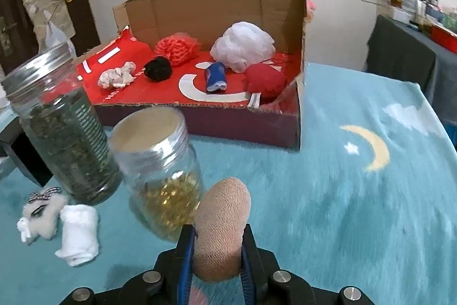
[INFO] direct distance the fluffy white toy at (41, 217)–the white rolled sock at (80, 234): 6.4 cm
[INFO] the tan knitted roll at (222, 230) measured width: 2.4 cm
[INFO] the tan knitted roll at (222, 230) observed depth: 9.8 cm
